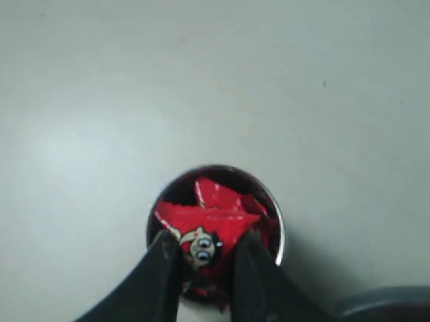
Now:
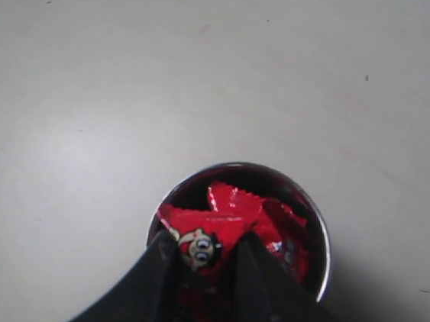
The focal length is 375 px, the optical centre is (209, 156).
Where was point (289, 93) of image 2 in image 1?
[261, 99]
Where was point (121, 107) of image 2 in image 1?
[114, 113]
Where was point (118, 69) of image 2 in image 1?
[110, 79]
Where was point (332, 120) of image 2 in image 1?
[297, 123]
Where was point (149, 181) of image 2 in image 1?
[141, 179]
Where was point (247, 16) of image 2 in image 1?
[224, 30]
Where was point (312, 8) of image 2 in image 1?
[281, 23]
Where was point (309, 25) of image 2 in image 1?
[278, 38]
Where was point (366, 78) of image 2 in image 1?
[326, 86]
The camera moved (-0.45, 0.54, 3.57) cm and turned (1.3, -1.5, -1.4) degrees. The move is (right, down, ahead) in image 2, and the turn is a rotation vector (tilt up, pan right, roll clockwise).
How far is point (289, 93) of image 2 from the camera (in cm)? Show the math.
Match in image 1: (261, 99)
Lens distortion: small
Corrected for the turn = (261, 99) rotated by (-1.3, 1.5, 1.4) degrees = (272, 109)
Shift in x = 272 − 289 = -17 px
Pixels from centre = 272 − 209 = 63 px
Depth = (focal length × move right − pixels from centre × move ahead) ÷ shift = (375 × (-0.45) − 63 × 3.57) ÷ (-17) = (-168.75 − 224.91) ÷ (-17) = -393.66 ÷ (-17) = 23.2 cm
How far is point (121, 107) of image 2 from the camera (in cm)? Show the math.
Match in image 1: (114, 113)
Lens distortion: small
Corrected for the turn = (114, 113) rotated by (-1.3, 1.5, 1.4) degrees = (126, 120)
Shift in y = 120 − 107 = 13 px
Pixels from centre = 120 − 156 = -36 px
Depth = (focal length × move down − pixels from centre × move ahead) ÷ shift = (375 × 0.54 − (-36) × 3.57) ÷ 13 = (202.5 − (-128.52)) ÷ 13 = 331.02 ÷ 13 = 25.5 cm
